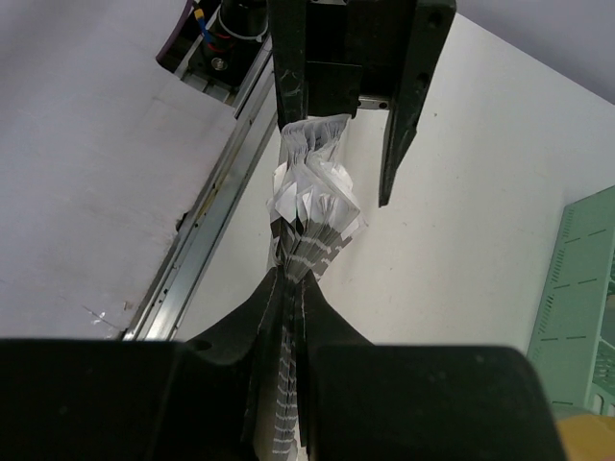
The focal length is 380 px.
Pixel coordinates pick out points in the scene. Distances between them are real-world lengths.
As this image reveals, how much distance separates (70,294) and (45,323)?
3.1cm

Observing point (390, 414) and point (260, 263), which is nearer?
point (390, 414)

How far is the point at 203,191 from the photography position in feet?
1.405

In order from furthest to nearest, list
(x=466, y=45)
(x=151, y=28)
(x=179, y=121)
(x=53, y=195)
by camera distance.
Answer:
1. (x=466, y=45)
2. (x=151, y=28)
3. (x=179, y=121)
4. (x=53, y=195)

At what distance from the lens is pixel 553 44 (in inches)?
27.44

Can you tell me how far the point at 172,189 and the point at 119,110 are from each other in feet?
0.374

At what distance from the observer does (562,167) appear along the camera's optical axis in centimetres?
62.0

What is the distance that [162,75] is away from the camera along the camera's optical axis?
18.02 inches

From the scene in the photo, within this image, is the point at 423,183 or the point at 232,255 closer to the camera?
the point at 232,255

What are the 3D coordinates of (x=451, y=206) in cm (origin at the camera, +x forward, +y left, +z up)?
(52.4, -20.0, 4.2)

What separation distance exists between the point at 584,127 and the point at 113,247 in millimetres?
786

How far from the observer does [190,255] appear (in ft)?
1.318

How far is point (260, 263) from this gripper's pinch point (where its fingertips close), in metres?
0.273

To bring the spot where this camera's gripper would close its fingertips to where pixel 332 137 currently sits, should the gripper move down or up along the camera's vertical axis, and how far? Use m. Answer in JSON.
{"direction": "up", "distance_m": 0.061}

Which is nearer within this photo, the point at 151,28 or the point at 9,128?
the point at 9,128

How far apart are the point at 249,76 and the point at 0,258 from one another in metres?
0.347

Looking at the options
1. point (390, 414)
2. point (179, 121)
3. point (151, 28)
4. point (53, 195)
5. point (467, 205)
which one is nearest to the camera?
point (390, 414)

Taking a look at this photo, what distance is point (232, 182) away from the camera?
44.4 cm

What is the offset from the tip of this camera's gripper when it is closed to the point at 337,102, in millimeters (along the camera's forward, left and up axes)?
(124, -28, 114)

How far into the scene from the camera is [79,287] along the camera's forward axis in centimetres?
35.5

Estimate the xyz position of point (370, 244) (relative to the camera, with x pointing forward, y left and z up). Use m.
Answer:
(0.466, -0.077, -0.010)

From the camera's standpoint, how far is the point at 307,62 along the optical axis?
0.248m

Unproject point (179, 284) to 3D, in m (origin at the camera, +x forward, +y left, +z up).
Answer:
(0.388, 0.133, -0.050)

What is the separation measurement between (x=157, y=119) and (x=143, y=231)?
14.0 cm

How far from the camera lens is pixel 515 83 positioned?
655mm

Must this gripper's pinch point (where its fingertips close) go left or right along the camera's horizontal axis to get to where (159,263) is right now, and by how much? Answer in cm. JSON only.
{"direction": "left", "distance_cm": 14.6}
